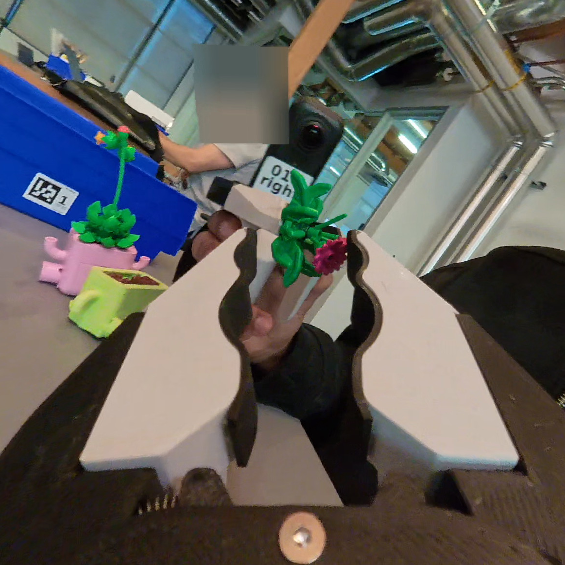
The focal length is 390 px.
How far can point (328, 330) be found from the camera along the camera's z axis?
3382 mm

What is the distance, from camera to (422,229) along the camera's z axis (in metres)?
3.30

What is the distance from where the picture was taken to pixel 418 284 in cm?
10.2

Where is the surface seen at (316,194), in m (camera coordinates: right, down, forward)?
(0.015, -0.036, 0.156)

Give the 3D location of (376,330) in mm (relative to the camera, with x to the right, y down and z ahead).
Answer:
(22, 11, 89)

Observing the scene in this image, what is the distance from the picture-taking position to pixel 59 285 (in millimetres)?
323

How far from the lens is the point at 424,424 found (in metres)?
0.07

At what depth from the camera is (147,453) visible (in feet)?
0.22

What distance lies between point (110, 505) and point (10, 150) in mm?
428

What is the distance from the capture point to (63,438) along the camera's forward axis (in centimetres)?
7.0

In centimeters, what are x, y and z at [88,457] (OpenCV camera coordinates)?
(-3.1, 2.8, 6.6)

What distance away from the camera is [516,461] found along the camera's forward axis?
2.41 inches

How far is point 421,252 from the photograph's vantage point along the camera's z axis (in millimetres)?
3345

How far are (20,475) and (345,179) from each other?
4366 millimetres
